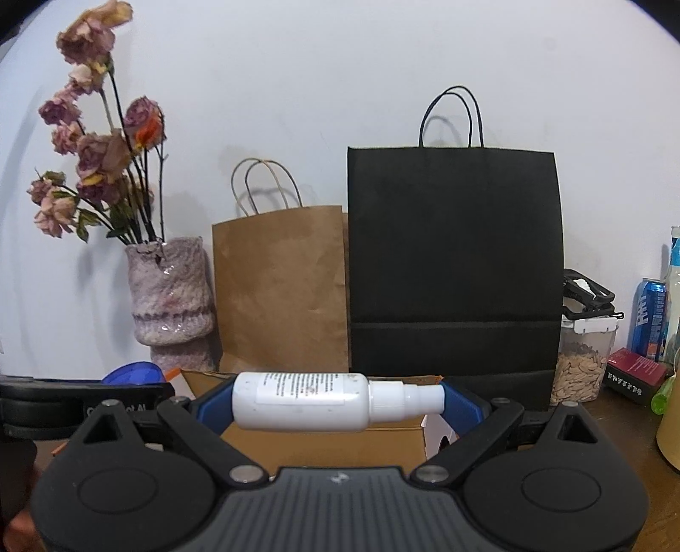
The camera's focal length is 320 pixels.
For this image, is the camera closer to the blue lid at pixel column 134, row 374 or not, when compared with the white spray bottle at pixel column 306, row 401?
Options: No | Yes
No
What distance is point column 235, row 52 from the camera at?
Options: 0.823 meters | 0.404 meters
0.404 meters
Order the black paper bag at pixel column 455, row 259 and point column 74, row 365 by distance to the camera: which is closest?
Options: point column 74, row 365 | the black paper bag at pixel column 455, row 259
the black paper bag at pixel column 455, row 259
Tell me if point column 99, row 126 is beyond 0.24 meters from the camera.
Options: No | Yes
Yes
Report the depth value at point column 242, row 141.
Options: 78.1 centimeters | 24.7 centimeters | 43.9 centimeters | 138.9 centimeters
43.9 centimeters
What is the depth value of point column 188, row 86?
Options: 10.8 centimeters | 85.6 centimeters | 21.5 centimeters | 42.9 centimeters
42.9 centimeters
